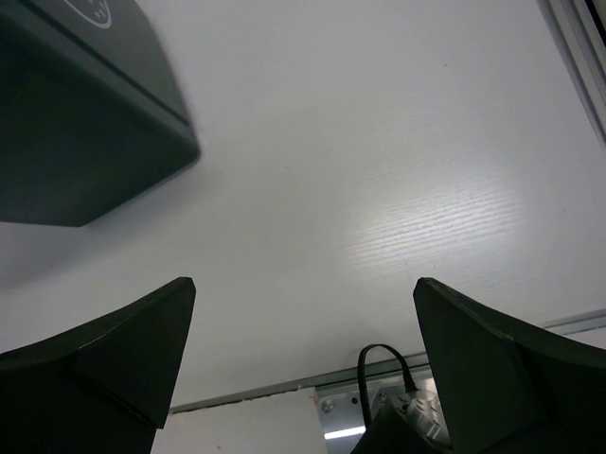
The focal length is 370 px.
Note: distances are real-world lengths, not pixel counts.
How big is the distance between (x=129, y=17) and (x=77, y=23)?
15.8 cm

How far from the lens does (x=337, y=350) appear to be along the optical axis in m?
0.400

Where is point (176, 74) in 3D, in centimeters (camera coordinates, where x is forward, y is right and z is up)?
(48.9, -17.6, 20.8)

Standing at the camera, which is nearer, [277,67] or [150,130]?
[150,130]

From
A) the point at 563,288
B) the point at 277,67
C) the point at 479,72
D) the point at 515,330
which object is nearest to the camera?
the point at 515,330

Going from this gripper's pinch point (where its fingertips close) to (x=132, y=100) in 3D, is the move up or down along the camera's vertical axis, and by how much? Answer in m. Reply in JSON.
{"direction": "up", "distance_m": 0.139}

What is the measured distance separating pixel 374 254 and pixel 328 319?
8.6 centimetres

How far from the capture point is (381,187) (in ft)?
1.341

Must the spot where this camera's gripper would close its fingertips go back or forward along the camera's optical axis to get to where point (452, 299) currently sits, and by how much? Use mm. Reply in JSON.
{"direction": "back", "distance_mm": 34}

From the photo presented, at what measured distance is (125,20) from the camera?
0.408 meters

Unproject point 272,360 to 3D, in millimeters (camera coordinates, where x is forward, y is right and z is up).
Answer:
(416, -42, -145)

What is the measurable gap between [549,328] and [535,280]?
0.155ft

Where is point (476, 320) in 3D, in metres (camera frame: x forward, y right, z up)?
(0.097, 0.044, -0.023)

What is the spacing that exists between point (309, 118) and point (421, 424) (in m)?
0.333

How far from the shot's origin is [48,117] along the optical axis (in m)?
0.286

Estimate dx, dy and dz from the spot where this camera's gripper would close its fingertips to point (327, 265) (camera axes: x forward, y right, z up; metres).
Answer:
(0.264, 0.022, -0.016)

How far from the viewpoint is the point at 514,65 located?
0.390 metres

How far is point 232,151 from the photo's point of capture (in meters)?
0.457

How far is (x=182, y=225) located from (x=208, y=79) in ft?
0.625

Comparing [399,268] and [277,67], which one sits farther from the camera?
[277,67]

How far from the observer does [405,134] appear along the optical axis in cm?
40.9

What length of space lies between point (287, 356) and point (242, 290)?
0.090 metres

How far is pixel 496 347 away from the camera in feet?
0.281

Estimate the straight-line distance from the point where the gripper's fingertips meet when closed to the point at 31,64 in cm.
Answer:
24.1

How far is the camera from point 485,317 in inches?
3.89

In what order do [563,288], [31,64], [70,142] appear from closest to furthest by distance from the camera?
[31,64] < [70,142] < [563,288]

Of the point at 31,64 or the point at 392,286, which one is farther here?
the point at 392,286
